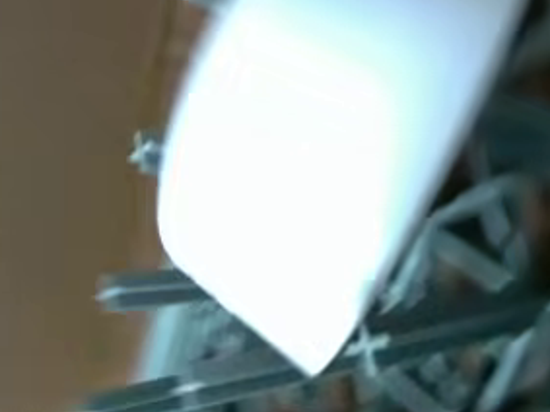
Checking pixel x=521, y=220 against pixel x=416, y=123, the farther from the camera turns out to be pixel x=521, y=220.
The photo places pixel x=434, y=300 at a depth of 0.215 m.
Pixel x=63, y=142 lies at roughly 0.376 m from the camera.
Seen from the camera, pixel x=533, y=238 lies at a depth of 0.192 m.
